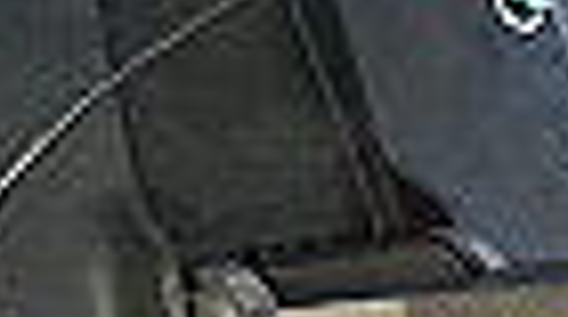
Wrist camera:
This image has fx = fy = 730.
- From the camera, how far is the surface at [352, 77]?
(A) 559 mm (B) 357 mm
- A
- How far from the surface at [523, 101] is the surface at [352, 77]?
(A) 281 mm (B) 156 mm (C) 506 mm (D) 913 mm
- B
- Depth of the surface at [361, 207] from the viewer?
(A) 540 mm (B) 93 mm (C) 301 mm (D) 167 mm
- A
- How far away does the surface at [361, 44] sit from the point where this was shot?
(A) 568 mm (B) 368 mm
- A
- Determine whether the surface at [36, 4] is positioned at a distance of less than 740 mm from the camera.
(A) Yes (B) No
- A
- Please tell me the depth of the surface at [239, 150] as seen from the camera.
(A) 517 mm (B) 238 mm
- A
